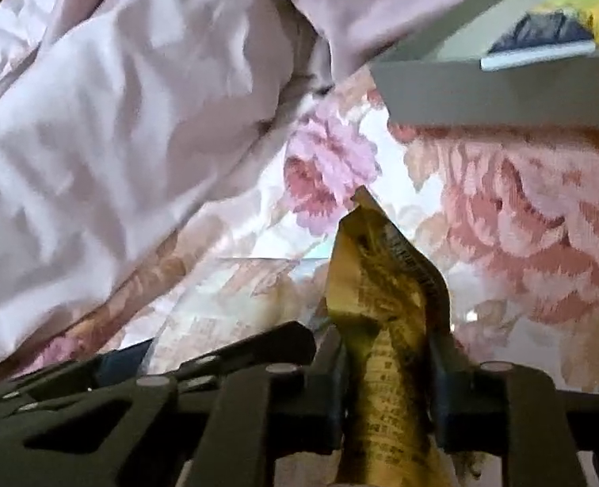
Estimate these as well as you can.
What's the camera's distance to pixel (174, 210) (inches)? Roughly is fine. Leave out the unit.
17
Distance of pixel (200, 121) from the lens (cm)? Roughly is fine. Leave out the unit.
43
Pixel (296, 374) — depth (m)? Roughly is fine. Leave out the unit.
0.10
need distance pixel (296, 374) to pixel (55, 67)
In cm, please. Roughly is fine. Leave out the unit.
37
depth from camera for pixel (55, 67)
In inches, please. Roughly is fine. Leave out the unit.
15
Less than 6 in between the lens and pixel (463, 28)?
No
